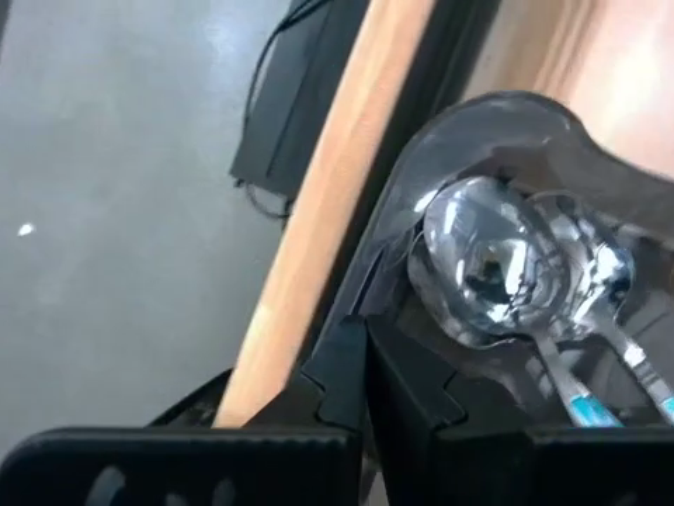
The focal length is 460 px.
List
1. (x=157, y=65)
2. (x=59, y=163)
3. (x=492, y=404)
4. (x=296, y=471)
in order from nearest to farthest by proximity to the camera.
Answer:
(x=296, y=471), (x=492, y=404), (x=157, y=65), (x=59, y=163)

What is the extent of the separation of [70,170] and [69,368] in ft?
1.471

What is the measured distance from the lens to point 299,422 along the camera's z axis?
0.058 m

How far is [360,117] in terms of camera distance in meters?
0.157

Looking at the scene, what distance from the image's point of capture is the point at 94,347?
0.995 m

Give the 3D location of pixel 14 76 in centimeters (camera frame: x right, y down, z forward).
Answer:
(-72.1, -39.4, 99.4)

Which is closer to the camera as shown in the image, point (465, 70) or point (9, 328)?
point (465, 70)

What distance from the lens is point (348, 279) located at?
15.6 centimetres

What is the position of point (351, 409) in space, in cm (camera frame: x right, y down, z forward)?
(0.2, 2.2, 6.2)

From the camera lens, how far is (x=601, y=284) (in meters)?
0.143

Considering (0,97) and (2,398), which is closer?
(0,97)

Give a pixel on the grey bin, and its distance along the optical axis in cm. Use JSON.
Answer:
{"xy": [506, 118], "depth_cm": 13.9}

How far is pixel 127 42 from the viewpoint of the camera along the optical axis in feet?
3.012

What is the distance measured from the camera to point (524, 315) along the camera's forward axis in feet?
0.472

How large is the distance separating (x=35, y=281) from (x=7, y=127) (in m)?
0.356

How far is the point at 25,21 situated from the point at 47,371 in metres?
0.788

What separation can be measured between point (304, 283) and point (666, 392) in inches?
4.86

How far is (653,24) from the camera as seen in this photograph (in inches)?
5.87
